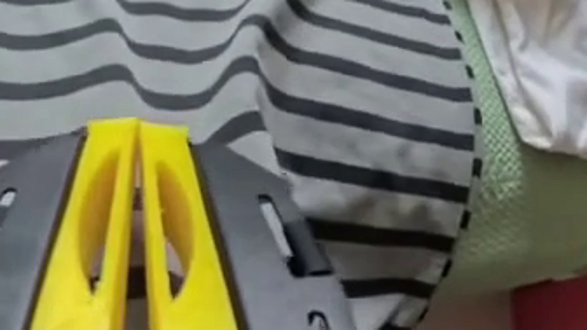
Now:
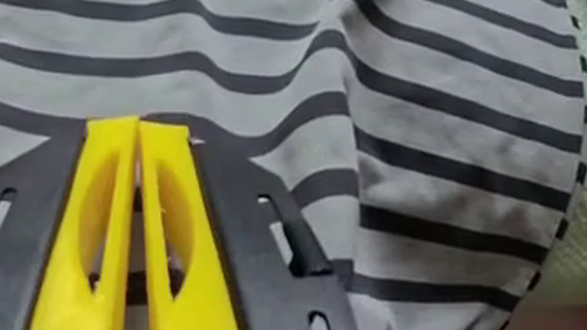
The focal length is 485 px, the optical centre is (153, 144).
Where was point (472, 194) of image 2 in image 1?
[378, 195]
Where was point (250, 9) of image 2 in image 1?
[163, 38]
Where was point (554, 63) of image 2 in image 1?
[442, 74]
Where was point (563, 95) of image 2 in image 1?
[452, 101]
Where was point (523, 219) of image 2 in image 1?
[428, 214]
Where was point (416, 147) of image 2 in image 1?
[324, 157]
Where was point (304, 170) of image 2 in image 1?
hidden
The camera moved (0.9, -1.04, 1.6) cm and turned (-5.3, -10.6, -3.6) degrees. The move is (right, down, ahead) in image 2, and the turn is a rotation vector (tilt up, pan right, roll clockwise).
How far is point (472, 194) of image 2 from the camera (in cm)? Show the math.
Same point in image 1: (378, 195)
Lens distortion: too large to triangulate
Estimated depth ≈ 21.9 cm
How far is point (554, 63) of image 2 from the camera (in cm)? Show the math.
Same point in image 1: (442, 74)
Lens distortion: too large to triangulate
Estimated depth ≈ 23.2 cm
